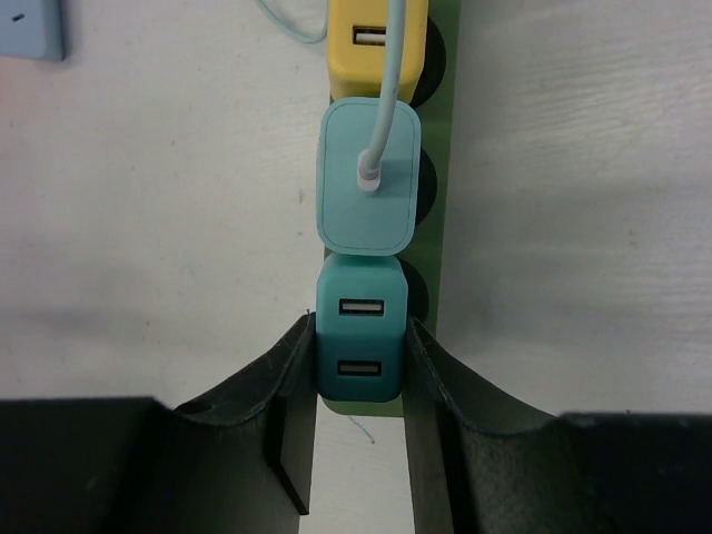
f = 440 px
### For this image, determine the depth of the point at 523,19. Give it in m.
Its depth is about 0.172 meters.

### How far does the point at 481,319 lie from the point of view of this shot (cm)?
It's about 20.5 centimeters away.

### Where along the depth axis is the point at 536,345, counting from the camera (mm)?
About 196 millimeters from the camera.

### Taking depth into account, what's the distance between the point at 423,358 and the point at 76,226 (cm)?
My estimate is 33.8 centimeters.

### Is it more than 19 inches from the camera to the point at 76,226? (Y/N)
N.

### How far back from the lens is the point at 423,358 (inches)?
It's 4.1 inches away.

